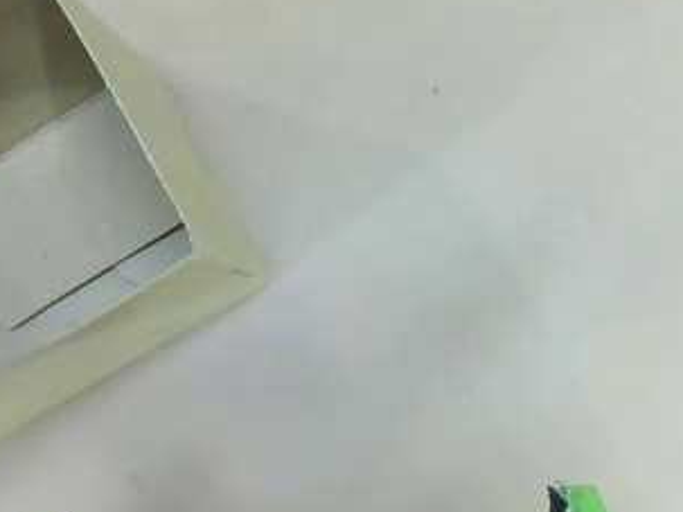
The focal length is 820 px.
1. In this picture, how far from the camera is pixel (413, 145)? Reply in plain English.
Pixel (413, 145) sits about 24.6 cm away.
2. How much distance separates the camera from pixel (296, 497)? Reply in plain English.
The camera is 23.5 cm from pixel (296, 497).
3. From this vantage point, how far off is pixel (213, 298)? Reply in plain English.
Around 22.2 cm.
